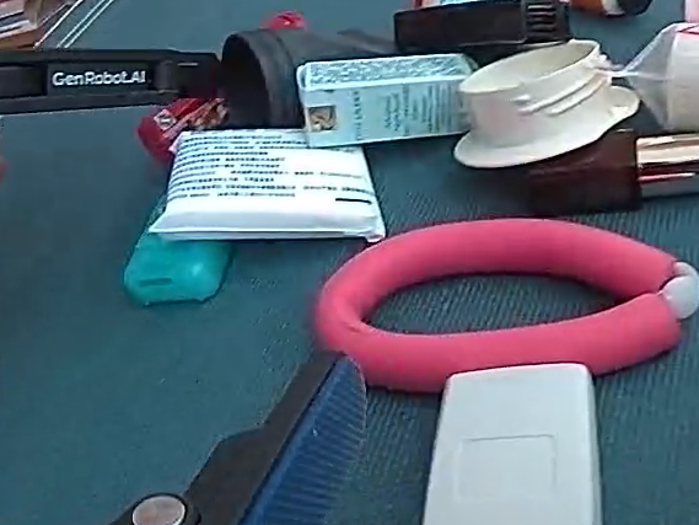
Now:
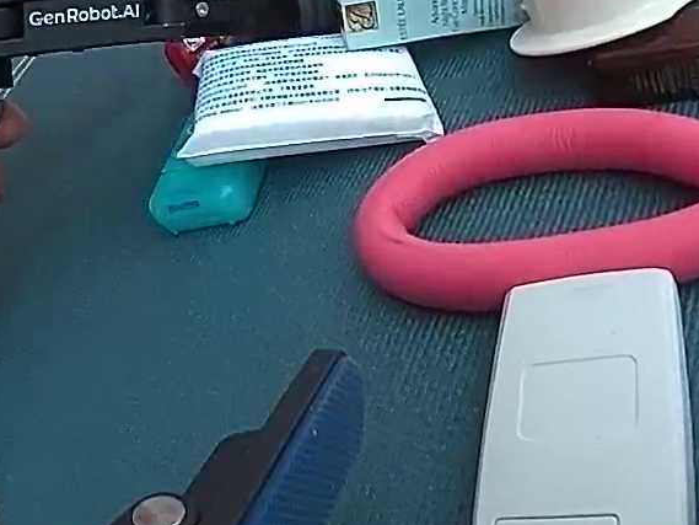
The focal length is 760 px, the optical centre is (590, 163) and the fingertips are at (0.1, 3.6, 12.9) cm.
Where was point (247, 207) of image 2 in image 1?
[214, 286]
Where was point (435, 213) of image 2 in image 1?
[384, 304]
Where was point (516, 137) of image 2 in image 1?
[456, 239]
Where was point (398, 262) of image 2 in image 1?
[353, 346]
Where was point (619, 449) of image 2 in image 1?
[540, 511]
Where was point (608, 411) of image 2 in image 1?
[531, 480]
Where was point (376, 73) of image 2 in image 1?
[331, 172]
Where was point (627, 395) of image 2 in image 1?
[547, 467]
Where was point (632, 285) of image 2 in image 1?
[553, 376]
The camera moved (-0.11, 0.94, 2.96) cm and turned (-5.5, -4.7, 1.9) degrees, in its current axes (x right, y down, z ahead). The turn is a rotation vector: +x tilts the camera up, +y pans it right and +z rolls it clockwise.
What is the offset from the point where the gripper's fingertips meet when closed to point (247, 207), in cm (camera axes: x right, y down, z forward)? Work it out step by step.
Same point in image 1: (214, 286)
Lens distortion: too large to triangulate
Estimated depth ≈ 22.1 cm
Right of the camera ≈ -10.8 cm
Down from the camera ≈ 1.4 cm
Offset = (right, down, depth) − fingertips = (-10.8, 1.4, 22.1) − (0.1, 3.6, 12.9) = (-10.9, -2.2, 9.2) cm
Between the fingers? no
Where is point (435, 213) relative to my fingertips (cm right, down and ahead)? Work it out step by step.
Same point in image 1: (384, 304)
Lens distortion: too large to triangulate
Estimated depth ≈ 20.3 cm
Right of the camera = (x − centre x) × depth / focal length = (435 − 590) × 20.3 / 760 = -4.1 cm
Down from the camera = (y − centre y) × depth / focal length = (213 − 163) × 20.3 / 760 = 1.3 cm
Offset = (right, down, depth) − fingertips = (-4.1, 1.3, 20.3) − (0.1, 3.6, 12.9) = (-4.2, -2.3, 7.4) cm
Between the fingers? no
